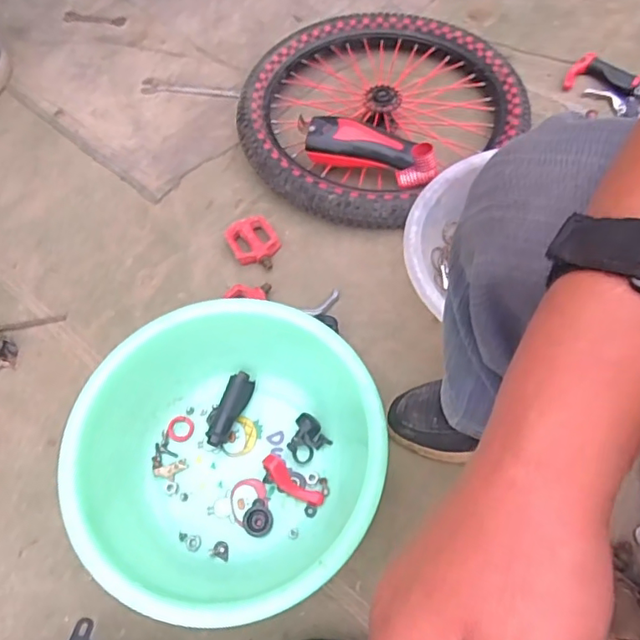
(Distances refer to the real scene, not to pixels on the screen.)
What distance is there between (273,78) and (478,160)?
0.421 m

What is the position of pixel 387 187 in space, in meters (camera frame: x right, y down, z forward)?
(0.106, -0.208, 0.877)

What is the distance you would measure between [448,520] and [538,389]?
0.055 meters

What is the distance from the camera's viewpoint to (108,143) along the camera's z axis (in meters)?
1.028

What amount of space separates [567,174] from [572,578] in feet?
0.612

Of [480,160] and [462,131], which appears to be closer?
[480,160]

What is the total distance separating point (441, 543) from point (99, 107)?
3.678 feet

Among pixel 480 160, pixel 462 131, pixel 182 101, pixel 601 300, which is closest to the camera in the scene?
pixel 601 300

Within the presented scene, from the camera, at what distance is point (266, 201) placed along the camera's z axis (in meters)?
0.939

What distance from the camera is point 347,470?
2.287 ft

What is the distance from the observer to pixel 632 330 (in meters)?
0.194

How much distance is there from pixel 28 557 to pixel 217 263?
0.471 m

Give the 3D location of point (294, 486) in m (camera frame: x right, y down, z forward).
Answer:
(-0.031, 0.205, 0.678)

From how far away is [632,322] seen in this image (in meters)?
0.194

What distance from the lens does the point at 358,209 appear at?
85.0cm

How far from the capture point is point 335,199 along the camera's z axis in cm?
85.6

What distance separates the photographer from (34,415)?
29.75 inches

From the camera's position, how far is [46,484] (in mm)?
710

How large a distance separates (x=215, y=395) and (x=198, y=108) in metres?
0.605

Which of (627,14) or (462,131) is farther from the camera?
(627,14)

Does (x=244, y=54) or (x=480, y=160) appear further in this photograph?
(x=244, y=54)

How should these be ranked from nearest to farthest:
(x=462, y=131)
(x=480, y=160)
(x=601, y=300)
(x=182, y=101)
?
1. (x=601, y=300)
2. (x=480, y=160)
3. (x=462, y=131)
4. (x=182, y=101)

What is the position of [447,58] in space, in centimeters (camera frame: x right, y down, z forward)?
(23.7, -48.9, 105.0)
